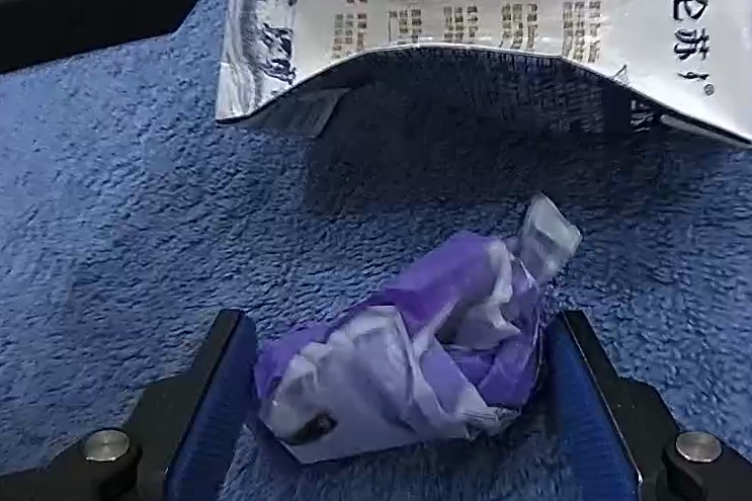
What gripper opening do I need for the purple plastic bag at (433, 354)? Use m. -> 0.033 m
